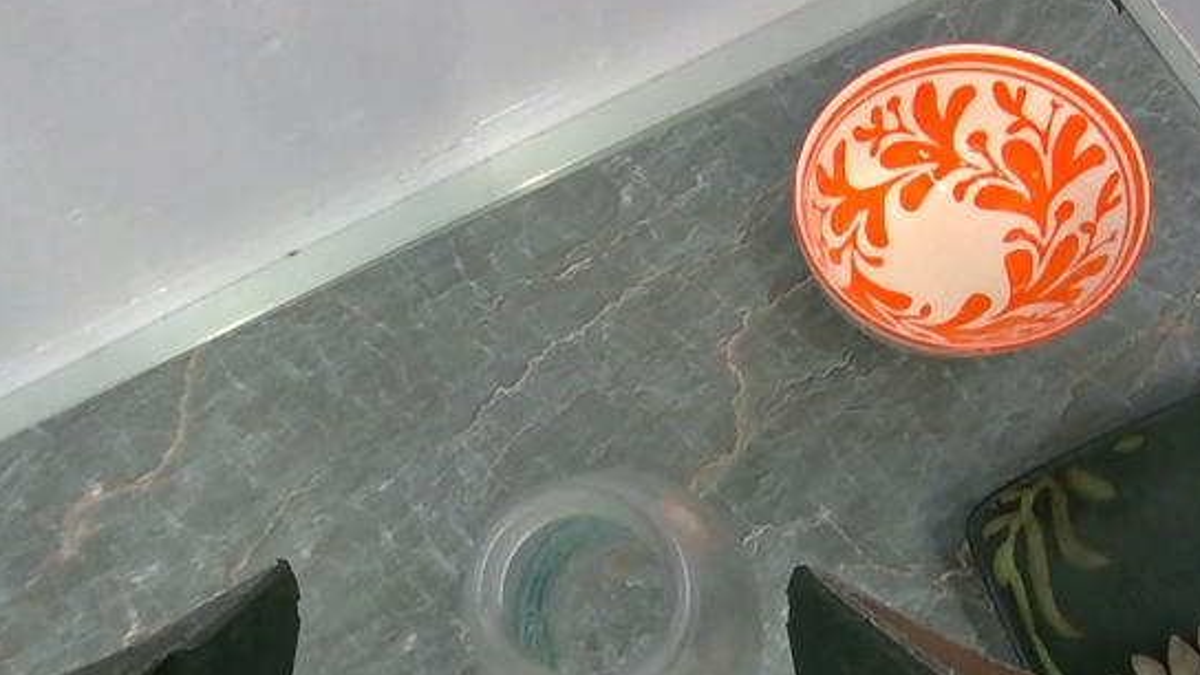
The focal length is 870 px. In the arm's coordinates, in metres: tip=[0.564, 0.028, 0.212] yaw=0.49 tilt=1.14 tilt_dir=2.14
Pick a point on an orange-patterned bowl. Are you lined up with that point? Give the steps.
Orange-patterned bowl: pixel (971, 186)
Spot straight below the gripper: (542, 589)
Error right in the picture: about 0.139 m
Error up in the picture: about 0.174 m
Picture right, in the arm's axes = (cos(yaw), sin(yaw)) = (cos(0.49), sin(0.49)) = (0.882, 0.471)
Picture up, in the arm's axes = (-sin(yaw), cos(yaw)) = (-0.471, 0.882)
Move = error right * picture right + error up * picture up = 0.139 * (0.882, 0.471) + 0.174 * (-0.471, 0.882) = (0.041, 0.219) m
Target = tip + move = (0.564, 0.028) + (0.041, 0.219) = (0.605, 0.247) m
Distance to move = sqrt(0.041^2 + 0.219^2) = 0.223 m
Lined up (within 0.02 m)? 0.223 >= 0.02, so no
